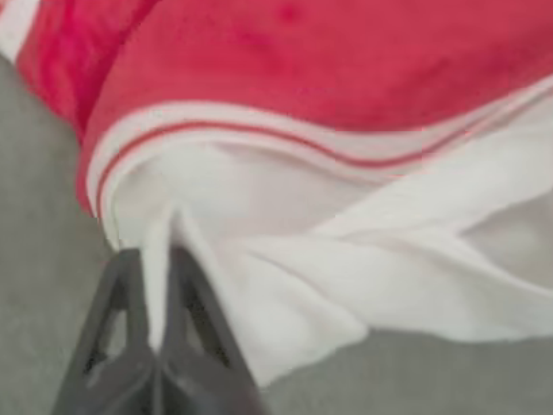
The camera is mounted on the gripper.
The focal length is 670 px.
Tell me how far into the scene the spot at pixel (495, 380) sits, measured from the camera. Maybe 8.3 inches.
How far away from the viewer does the spot at pixel (368, 408) sit? It's about 7.9 inches away.
Estimate how far the spot at pixel (495, 380) lies from the spot at pixel (368, 408) in the physical scene. About 1.5 inches.
Please report the distance between the lens and the spot at pixel (50, 108). It's 8.2 inches away.
How much distance separates the camera from the spot at pixel (498, 20)? It's 8.4 inches away.
the spot at pixel (337, 75) further than 15 inches from cam
Yes or no? no
How far away from the viewer does the spot at pixel (353, 12) sit? Close to 8.2 inches.
Based on this photo, what's the distance between the spot at pixel (337, 75) and the spot at pixel (83, 7)? My estimate is 3.2 inches.
